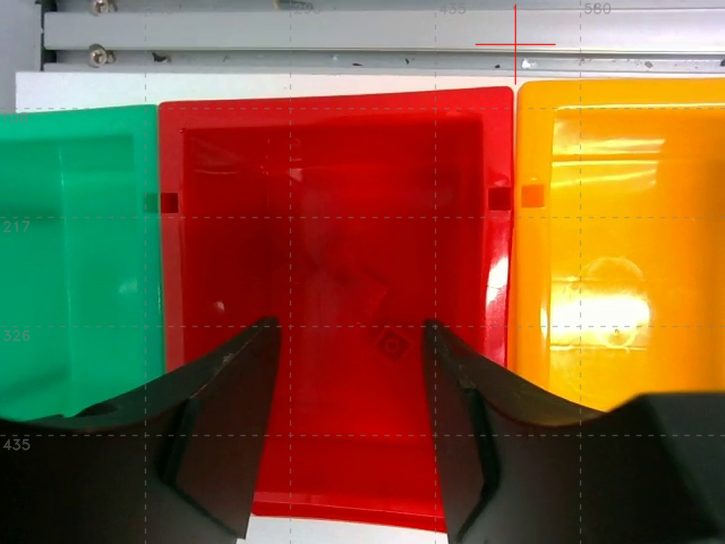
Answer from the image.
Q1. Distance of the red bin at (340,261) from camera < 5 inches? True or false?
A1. False

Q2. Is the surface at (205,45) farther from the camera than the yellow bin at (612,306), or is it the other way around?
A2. The surface at (205,45)

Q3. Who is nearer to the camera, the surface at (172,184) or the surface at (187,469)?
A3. The surface at (187,469)

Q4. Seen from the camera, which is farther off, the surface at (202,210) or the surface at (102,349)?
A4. The surface at (102,349)

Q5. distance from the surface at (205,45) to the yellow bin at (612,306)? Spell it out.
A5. Ten inches

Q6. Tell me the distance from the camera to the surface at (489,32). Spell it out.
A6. Nine inches

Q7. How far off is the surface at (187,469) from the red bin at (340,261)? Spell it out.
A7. Six inches

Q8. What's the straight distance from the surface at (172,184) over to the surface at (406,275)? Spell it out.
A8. Four inches

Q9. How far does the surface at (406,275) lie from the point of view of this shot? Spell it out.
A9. Nine inches

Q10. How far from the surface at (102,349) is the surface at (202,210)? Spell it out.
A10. Six inches

